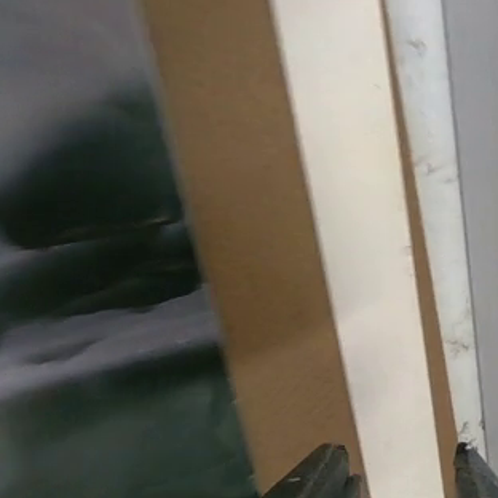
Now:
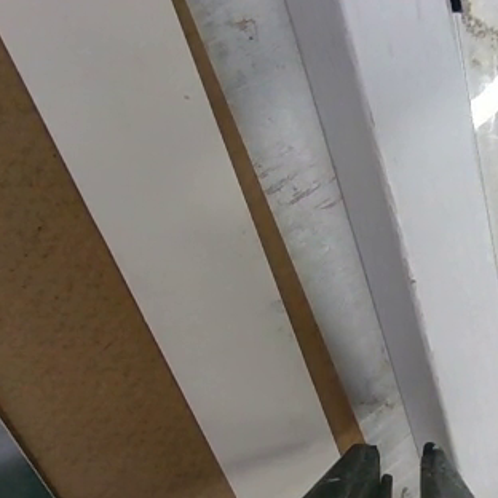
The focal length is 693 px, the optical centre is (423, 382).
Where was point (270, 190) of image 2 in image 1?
[414, 163]
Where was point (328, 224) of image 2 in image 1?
[447, 194]
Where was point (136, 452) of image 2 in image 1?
[292, 352]
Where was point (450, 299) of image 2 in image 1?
out of view
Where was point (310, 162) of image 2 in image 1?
[443, 146]
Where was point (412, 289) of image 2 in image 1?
out of view
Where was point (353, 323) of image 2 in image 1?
[452, 273]
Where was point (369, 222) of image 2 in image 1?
[484, 191]
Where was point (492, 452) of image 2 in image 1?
out of view
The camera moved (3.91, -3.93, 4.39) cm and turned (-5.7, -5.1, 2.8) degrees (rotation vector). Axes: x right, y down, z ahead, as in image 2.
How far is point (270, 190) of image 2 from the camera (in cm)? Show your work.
In image 1: (414, 163)
Lens distortion: small
Corrected for the turn = (414, 163) rotated by (5.7, 5.1, -2.8) degrees = (464, 83)
Parallax in x = 464 - 270 = 194 px
Pixels from centre = 464 - 423 = 41 px
Depth = (focal length * move right - pixels from centre * move ahead) / parallax = (693 * 3.91 - 41 * 4.39) / 194 = (2709.63 - 179.99) / 194 = 2529.64 / 194 = 13.0 cm
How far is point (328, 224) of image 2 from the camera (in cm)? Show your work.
In image 1: (447, 194)
Lens distortion: small
Corrected for the turn = (447, 194) rotated by (5.7, 5.1, -2.8) degrees = (500, 114)
Parallax in x = 500 - 328 = 172 px
Pixels from centre = 500 - 423 = 77 px
Depth = (focal length * move right - pixels from centre * move ahead) / parallax = (693 * 3.91 - 77 * 4.39) / 172 = (2709.63 - 338.03) / 172 = 2371.6 / 172 = 13.8 cm
